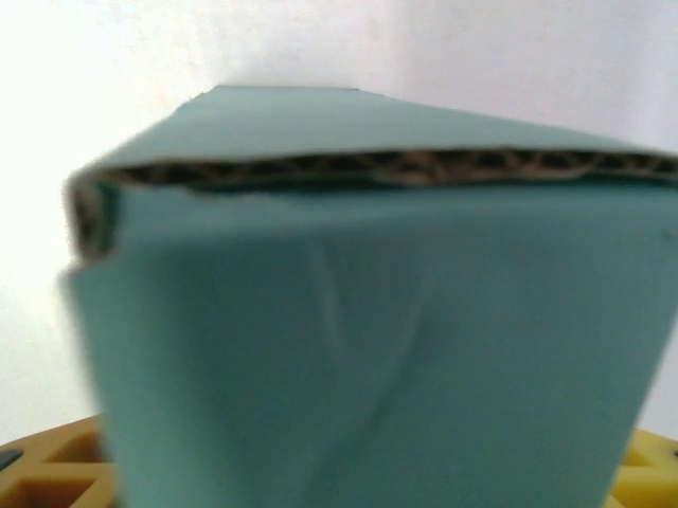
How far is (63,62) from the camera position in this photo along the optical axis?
0.333 feet

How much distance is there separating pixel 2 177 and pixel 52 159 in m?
0.014

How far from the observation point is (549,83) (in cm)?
12.9

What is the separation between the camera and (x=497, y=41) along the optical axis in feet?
0.397

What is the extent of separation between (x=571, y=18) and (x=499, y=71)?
26 mm

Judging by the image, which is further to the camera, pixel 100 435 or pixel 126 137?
pixel 126 137

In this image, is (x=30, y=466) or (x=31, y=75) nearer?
(x=30, y=466)

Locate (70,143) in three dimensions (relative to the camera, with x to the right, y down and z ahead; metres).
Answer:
(-0.072, -0.029, 0.109)

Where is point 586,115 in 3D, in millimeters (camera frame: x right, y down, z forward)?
(82, -46, 136)

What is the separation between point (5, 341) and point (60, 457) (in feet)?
0.288

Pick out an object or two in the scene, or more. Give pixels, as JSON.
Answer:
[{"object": "paper box", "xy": [371, 339]}]

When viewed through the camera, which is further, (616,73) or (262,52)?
(616,73)

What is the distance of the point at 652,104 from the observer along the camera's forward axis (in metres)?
0.140

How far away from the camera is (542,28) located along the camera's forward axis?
0.401 ft

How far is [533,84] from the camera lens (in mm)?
128

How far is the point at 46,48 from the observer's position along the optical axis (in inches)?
3.92

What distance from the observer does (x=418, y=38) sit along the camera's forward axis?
116 millimetres
